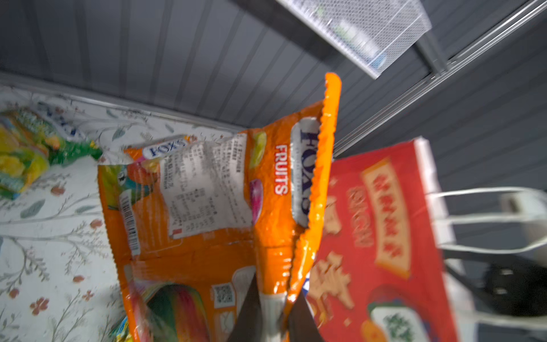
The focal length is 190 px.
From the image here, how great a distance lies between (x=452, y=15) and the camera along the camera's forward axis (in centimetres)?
46.9

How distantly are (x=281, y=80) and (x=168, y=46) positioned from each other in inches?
10.50

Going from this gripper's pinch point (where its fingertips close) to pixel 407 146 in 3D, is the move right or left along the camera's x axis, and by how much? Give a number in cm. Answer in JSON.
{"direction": "right", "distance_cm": 12.0}

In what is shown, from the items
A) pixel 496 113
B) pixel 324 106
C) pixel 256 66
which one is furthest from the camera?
pixel 496 113

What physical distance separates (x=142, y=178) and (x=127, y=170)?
0.01m

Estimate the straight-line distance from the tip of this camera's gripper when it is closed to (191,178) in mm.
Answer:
63

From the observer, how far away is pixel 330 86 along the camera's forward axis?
0.07 meters

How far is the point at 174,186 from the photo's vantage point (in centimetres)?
9.9

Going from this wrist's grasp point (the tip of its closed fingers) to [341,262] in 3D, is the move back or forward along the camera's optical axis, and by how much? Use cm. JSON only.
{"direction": "forward", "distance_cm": 10.0}

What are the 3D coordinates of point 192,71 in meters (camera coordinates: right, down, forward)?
(-0.185, -0.211, 0.436)

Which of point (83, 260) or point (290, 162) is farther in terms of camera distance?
point (83, 260)

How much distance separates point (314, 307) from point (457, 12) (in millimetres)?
695

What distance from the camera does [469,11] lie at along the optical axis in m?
0.47

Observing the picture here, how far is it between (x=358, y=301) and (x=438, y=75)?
758 mm

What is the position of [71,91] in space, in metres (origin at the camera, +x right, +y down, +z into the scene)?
(-0.396, -0.146, 0.376)

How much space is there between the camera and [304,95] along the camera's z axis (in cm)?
58.7

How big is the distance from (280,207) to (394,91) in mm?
796

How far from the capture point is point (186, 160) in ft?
0.33

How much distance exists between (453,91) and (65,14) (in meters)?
0.96

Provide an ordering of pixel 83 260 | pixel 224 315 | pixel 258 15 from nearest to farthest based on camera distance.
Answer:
pixel 224 315, pixel 83 260, pixel 258 15

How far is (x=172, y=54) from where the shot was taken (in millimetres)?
394

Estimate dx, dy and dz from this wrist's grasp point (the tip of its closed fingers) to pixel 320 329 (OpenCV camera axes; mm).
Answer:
(50, 106, 107)

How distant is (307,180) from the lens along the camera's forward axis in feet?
0.23

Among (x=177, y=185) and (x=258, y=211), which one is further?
(x=177, y=185)

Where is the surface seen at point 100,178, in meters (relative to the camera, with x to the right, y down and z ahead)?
(-0.104, 0.004, 0.116)

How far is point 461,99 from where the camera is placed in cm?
59.5

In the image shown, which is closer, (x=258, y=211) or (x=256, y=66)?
(x=258, y=211)
